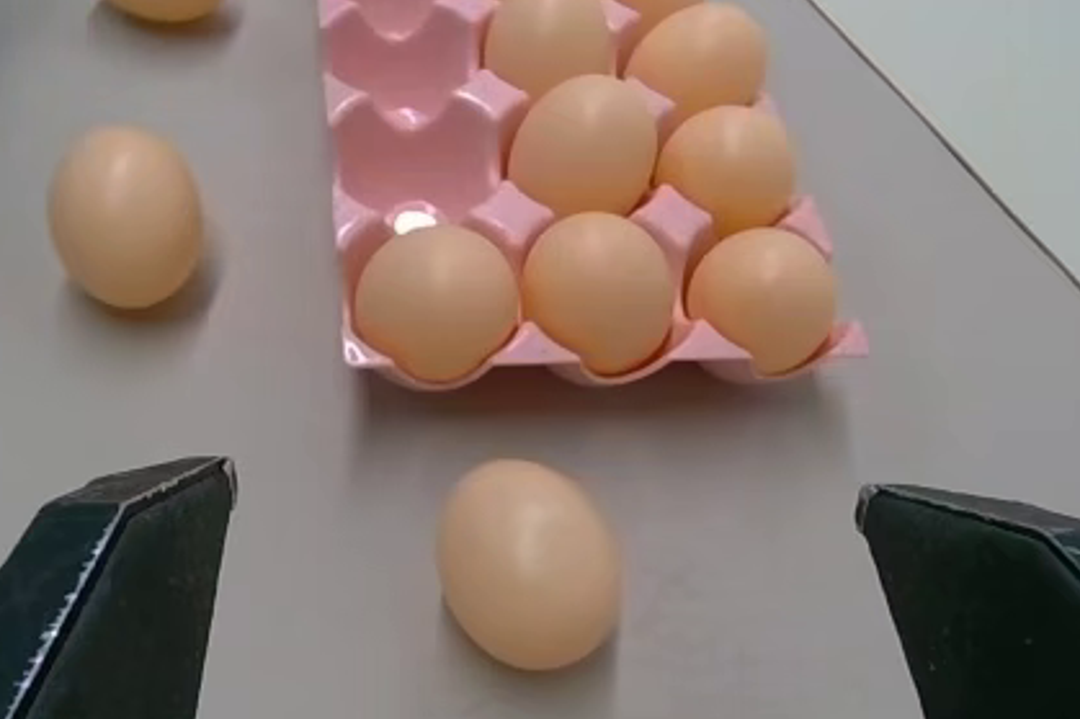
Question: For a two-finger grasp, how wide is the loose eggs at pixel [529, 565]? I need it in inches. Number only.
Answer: 1.5

